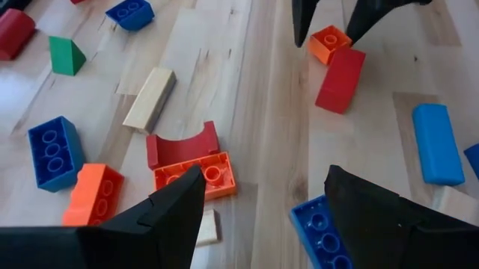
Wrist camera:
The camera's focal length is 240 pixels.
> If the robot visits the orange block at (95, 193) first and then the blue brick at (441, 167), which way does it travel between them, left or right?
right
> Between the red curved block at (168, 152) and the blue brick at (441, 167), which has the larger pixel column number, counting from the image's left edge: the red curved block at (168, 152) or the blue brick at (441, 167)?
the blue brick
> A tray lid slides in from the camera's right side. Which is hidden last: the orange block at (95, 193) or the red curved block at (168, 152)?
the orange block
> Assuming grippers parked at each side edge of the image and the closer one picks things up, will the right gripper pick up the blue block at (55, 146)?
no
